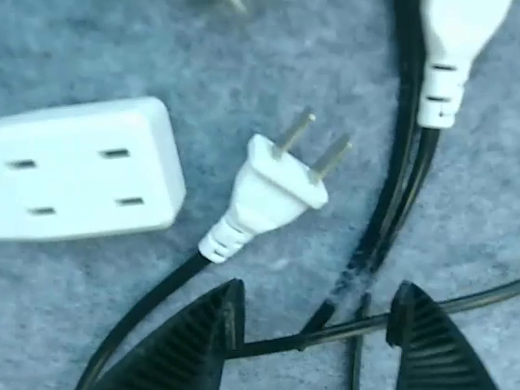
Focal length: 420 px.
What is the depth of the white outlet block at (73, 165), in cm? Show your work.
True size ≈ 3.3 cm
Edges: (67, 106), (82, 237)
Size in pixels = √((82 − 67)² + (237 − 106)²) = 132 px
Depth = focal length × true size ÷ size in pixels = 420 × 3.3 ÷ 132 = 10.5 cm
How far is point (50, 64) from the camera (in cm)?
10.6
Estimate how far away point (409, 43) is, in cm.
10.3
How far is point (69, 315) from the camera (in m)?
0.142
